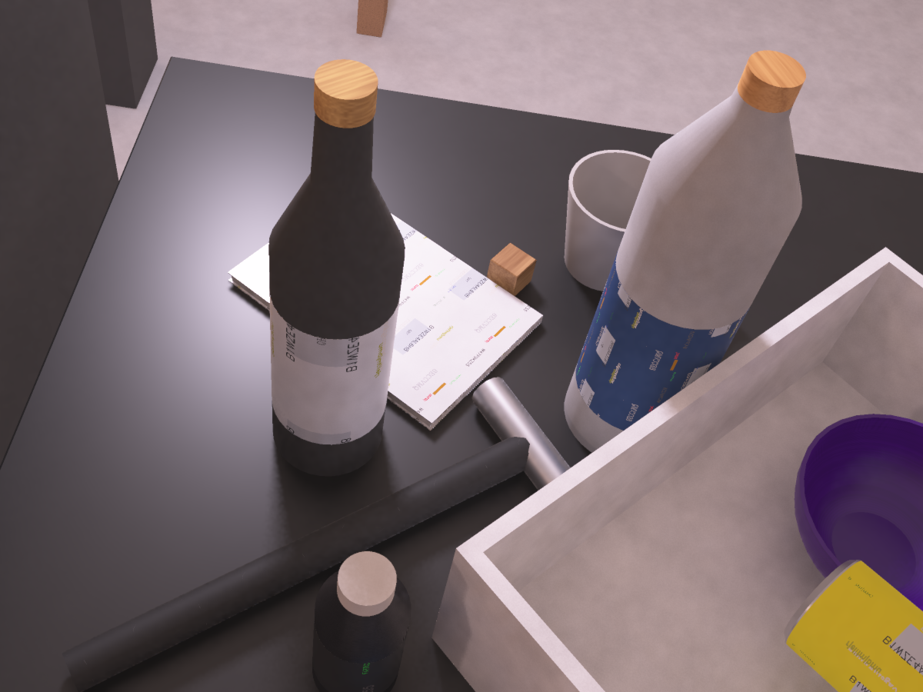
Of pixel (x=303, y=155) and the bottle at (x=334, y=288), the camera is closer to the bottle at (x=334, y=288).
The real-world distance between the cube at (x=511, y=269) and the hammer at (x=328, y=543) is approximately 27 centimetres.
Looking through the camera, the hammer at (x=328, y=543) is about 64 centimetres away.
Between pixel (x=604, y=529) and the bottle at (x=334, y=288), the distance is 27 centimetres.
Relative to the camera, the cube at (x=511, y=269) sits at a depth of 81 centimetres.
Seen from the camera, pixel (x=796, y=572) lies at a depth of 70 centimetres.
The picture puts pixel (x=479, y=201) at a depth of 89 centimetres.
